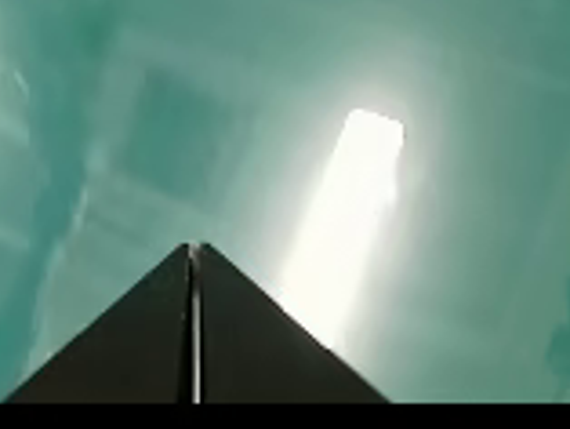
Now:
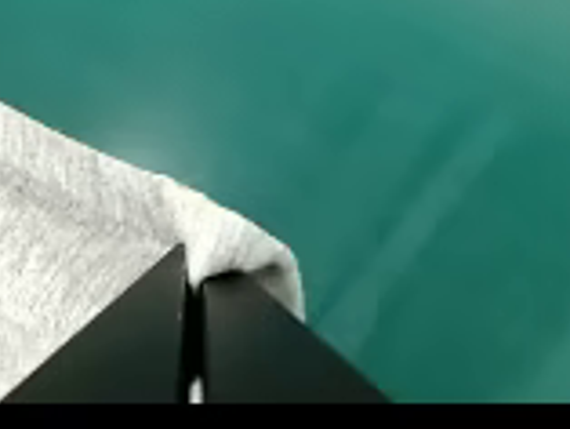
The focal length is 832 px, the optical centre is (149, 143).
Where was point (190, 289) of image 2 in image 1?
on the gripper
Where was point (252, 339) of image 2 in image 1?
on the gripper
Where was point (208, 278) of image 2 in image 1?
on the gripper
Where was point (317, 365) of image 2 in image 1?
on the gripper
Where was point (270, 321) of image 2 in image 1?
on the gripper
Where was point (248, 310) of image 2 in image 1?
on the gripper
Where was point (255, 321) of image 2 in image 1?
on the gripper
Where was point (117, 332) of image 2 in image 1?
on the gripper
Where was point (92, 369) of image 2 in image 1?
on the gripper
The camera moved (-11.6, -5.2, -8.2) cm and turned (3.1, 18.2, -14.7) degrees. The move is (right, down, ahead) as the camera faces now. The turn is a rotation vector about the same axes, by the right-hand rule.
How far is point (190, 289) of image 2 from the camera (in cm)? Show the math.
Match in image 1: it moves with the camera, so can't triangulate
Depth by eye ≈ 14.6 cm
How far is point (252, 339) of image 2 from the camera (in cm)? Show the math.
Match in image 1: it moves with the camera, so can't triangulate
Depth by eye ≈ 12.1 cm
